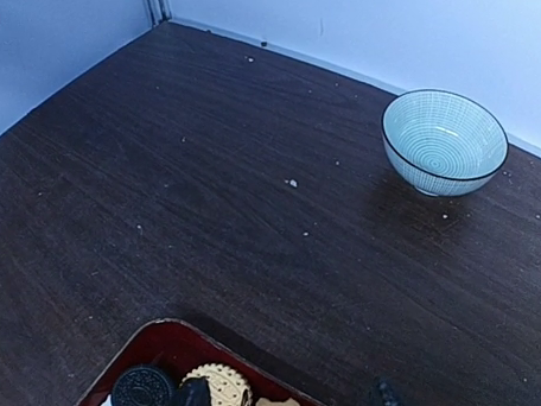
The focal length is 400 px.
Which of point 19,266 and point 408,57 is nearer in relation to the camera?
point 19,266

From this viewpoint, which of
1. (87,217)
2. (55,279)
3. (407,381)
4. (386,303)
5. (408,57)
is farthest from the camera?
(408,57)

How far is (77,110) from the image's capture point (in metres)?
0.455

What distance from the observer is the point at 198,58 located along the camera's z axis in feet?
1.661

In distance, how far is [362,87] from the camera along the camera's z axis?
17.53 inches

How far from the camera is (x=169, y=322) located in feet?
0.868

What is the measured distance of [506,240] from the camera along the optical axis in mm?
307

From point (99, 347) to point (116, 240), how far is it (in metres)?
0.097

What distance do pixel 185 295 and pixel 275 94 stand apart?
9.89 inches

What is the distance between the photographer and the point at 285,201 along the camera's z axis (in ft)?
1.147

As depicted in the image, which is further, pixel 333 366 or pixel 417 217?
pixel 417 217

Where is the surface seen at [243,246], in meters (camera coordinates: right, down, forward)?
(-0.022, 0.035, 0.324)

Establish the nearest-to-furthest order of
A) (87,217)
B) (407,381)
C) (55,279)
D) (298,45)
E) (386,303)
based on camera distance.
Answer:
(407,381) → (386,303) → (55,279) → (87,217) → (298,45)

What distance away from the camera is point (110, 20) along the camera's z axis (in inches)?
22.12

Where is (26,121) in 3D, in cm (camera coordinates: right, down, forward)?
(-31.9, -10.2, 45.2)

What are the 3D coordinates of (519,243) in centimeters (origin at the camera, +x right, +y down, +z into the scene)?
(21.6, 3.8, 30.4)

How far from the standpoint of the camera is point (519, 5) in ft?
0.992

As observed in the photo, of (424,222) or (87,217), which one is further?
(87,217)

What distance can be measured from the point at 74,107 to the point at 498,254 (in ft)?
1.636

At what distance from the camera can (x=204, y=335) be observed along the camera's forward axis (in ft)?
0.844

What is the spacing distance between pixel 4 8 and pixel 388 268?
54.9cm

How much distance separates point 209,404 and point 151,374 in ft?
0.575

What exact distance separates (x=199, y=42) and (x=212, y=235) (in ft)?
1.074
